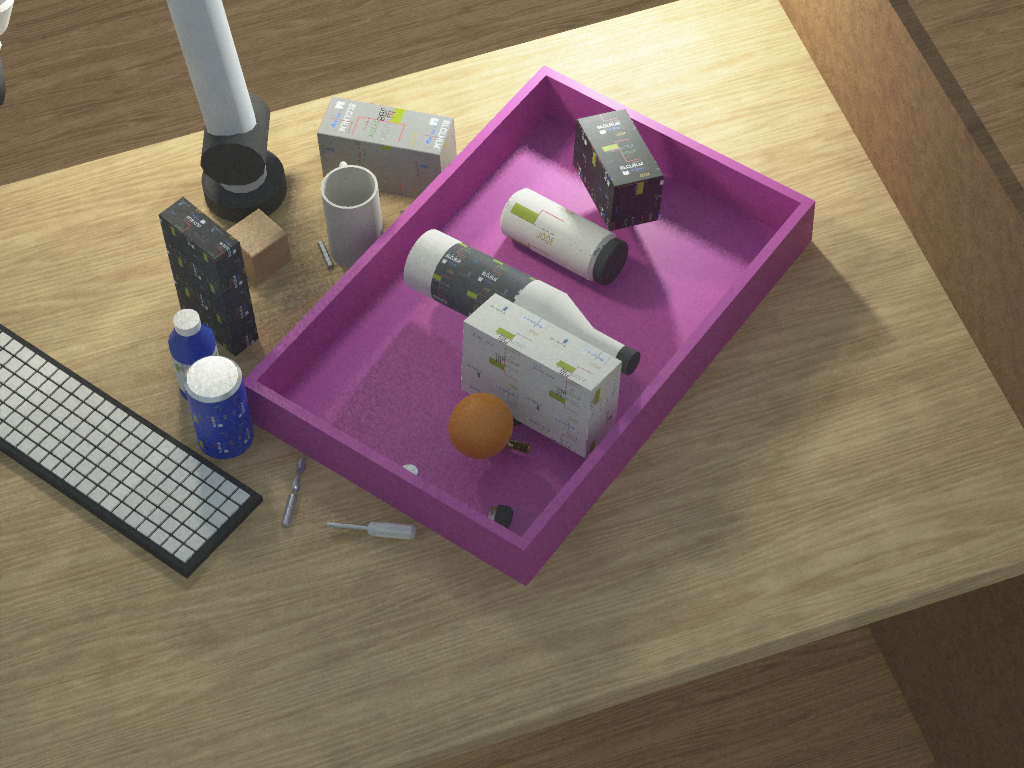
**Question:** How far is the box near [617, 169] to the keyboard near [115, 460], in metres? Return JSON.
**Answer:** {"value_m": 0.68}

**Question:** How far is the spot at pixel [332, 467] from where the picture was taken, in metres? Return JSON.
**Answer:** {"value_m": 2.84}

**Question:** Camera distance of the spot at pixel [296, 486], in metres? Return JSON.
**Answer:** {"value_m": 2.82}

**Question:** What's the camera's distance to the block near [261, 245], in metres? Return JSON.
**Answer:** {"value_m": 2.97}

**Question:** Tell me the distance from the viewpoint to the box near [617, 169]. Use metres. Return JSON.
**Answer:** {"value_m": 2.93}

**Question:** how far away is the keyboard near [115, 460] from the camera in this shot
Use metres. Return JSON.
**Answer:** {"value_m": 2.85}

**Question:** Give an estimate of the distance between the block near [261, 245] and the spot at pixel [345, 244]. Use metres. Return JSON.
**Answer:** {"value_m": 0.10}

